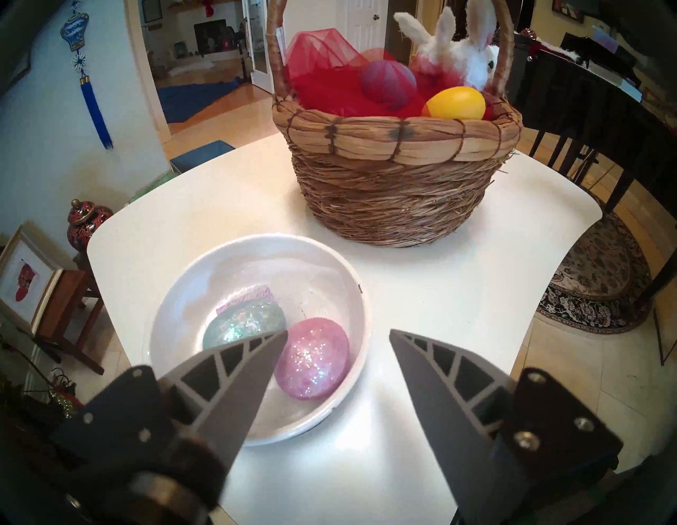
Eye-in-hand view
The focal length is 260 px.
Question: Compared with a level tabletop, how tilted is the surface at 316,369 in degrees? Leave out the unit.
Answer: 25

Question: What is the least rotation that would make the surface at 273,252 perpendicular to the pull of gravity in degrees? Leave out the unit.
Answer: 72

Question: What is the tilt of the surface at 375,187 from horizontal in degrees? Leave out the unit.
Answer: 83

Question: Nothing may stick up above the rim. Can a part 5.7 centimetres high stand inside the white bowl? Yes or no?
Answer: No

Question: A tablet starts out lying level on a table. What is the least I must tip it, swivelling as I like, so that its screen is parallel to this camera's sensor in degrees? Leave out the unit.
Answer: 41

